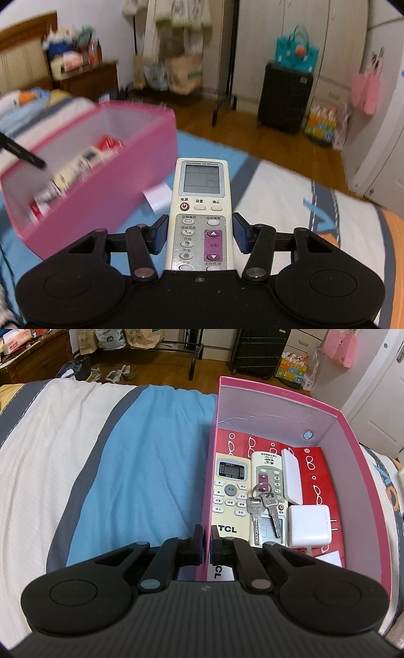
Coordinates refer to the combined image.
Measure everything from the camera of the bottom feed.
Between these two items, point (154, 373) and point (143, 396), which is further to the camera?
point (154, 373)

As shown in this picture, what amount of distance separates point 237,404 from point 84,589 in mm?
273

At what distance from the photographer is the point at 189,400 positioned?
34.5 cm

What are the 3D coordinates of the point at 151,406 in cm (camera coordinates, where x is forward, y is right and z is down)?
(32.5, -9.8, -14.9)

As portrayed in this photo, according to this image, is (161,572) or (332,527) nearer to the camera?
(161,572)

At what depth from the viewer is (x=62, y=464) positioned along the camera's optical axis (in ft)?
0.781

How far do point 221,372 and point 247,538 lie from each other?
1402 millimetres

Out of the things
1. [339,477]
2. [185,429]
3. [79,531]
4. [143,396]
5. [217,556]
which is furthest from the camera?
[143,396]

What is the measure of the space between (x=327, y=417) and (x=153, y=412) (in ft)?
0.997

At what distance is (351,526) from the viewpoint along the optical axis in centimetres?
19.6

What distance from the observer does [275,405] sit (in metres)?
0.250

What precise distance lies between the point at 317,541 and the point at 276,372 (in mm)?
1597

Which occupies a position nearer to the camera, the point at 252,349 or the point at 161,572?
the point at 161,572

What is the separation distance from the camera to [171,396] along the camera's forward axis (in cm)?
34.9

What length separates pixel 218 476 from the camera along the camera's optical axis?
9.37 inches

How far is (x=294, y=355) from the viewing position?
1.193 meters

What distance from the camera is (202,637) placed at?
3.7cm

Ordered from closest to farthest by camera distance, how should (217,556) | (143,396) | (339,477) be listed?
(217,556), (339,477), (143,396)

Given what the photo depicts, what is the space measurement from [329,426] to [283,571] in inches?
11.79

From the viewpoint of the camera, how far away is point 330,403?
3.662 feet

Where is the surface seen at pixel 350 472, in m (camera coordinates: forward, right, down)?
(0.211, 0.211, -0.018)

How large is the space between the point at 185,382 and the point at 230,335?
0.589m

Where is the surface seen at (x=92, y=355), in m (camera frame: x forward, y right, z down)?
(1.128, -0.973, -1.130)
